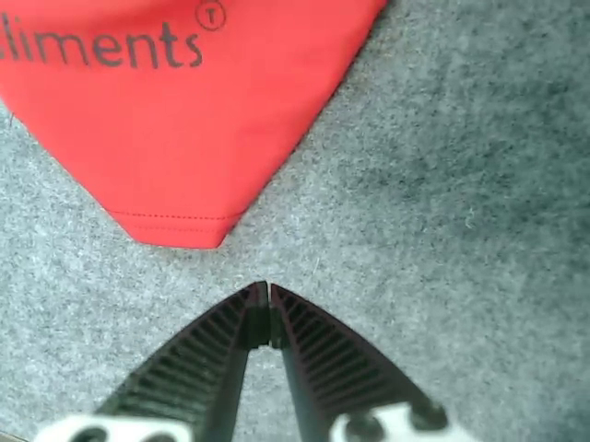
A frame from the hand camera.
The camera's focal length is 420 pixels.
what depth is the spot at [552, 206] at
0.157 m.
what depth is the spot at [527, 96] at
0.152 m.
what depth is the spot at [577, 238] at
0.157 m.
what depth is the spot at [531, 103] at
0.152 m.
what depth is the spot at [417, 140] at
0.162 m.
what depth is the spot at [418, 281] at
0.171 m.
